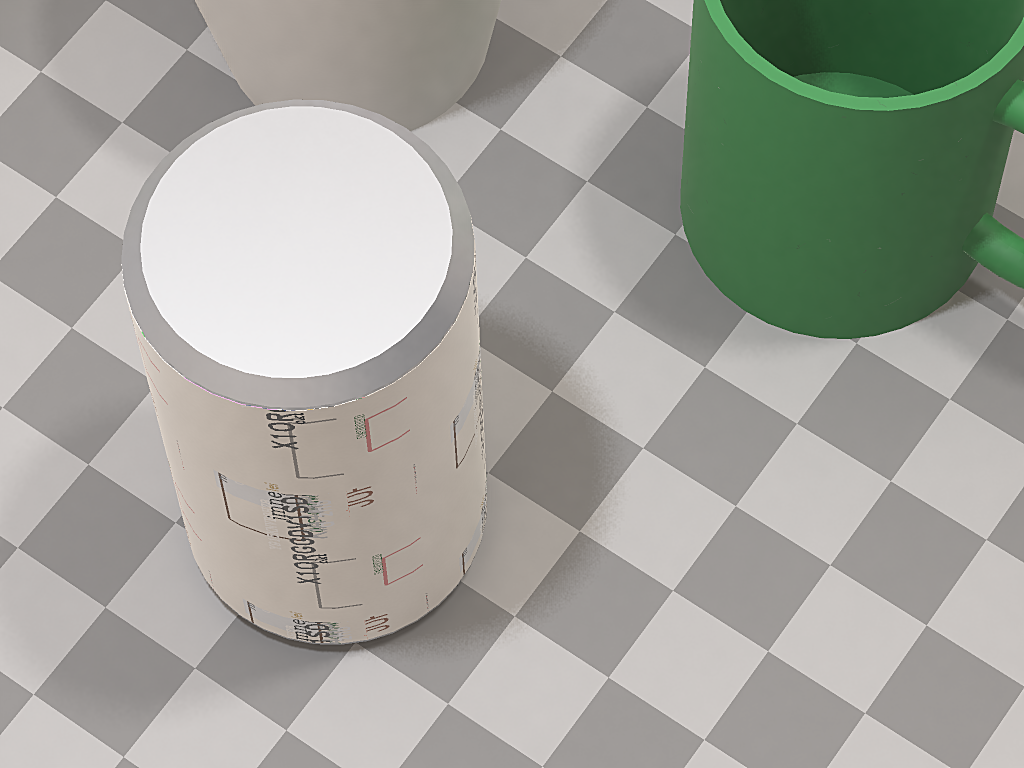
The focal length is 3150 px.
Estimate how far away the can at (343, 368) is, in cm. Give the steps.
Real size: about 6.4 cm
Edge pixels: (150, 388), (480, 355)
Apparent size = sqrt((480 - 150)^2 + (388 - 355)^2) = 332 px
Depth = focal length * real size / apparent size = 3150 * 6.4 / 332 = 60.7 cm
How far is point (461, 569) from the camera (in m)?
0.677
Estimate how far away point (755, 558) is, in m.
0.688
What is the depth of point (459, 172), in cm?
73.3
